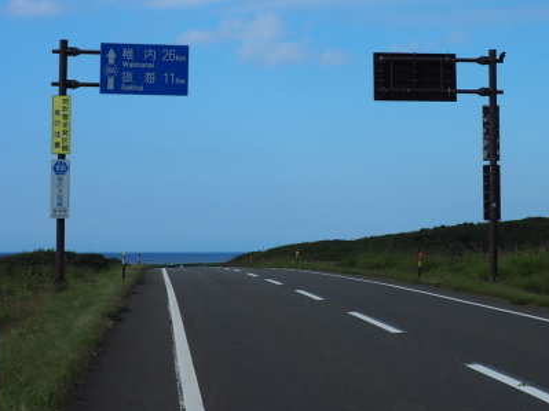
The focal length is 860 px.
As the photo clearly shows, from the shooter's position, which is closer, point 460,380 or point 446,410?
point 446,410

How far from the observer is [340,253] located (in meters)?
66.0

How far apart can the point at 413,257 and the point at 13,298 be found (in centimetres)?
1551

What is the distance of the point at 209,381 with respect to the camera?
30.5 ft

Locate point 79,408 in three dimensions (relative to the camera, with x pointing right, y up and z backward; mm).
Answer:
(-1775, -1854, -8168)

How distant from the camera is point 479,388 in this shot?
8.40m

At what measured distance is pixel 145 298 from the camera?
20.7 m

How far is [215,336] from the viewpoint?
42.9 feet

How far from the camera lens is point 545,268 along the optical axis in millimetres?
22117

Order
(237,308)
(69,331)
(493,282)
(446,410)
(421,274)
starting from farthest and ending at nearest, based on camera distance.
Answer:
(421,274) > (493,282) > (237,308) > (69,331) > (446,410)

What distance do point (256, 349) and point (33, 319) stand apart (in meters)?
6.78

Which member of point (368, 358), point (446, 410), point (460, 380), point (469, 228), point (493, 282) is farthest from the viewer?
point (469, 228)

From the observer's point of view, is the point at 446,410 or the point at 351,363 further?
the point at 351,363

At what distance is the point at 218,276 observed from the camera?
31.2m

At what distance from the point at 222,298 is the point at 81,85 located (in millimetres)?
7946

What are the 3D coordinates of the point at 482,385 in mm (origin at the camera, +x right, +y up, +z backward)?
(2074, -1797, -8539)

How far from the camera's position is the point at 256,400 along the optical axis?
819 cm

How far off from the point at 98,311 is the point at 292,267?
24.8 m

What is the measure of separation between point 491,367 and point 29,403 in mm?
4878

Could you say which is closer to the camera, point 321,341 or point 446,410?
point 446,410

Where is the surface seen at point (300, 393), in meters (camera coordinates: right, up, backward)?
(0.26, -1.81, -8.41)

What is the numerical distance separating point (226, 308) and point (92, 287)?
6.81m

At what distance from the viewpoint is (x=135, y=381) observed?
31.2 ft
